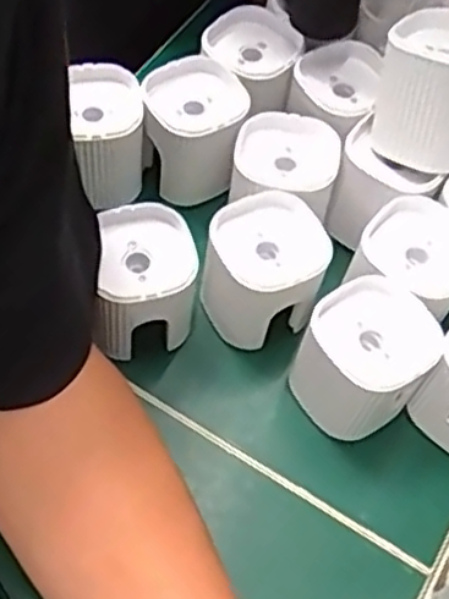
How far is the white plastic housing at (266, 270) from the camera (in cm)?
41.3
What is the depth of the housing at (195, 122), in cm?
45.8
